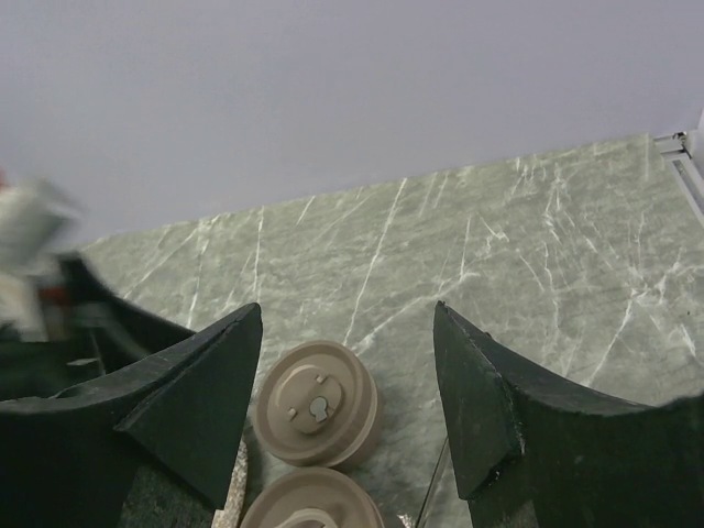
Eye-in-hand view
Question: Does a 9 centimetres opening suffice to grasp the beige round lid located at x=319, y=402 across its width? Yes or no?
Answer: no

